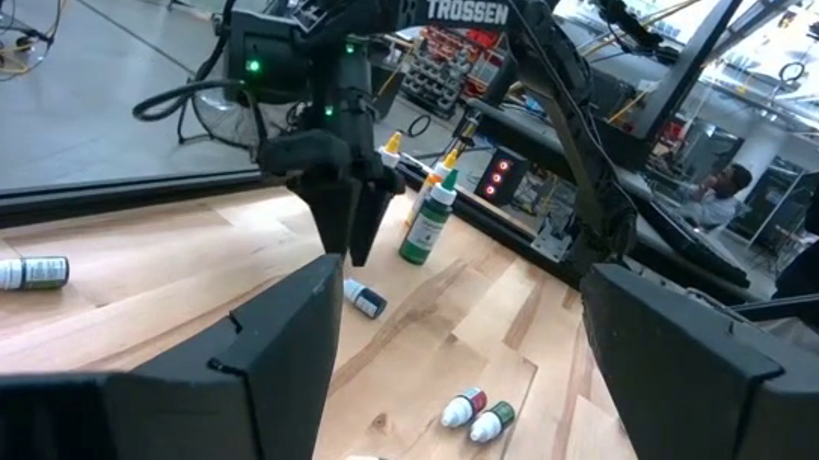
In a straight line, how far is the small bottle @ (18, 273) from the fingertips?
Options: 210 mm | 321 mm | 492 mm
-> 321 mm
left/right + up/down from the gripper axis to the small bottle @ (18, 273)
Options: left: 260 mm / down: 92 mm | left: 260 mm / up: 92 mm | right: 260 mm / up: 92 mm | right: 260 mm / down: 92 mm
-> left: 260 mm / down: 92 mm
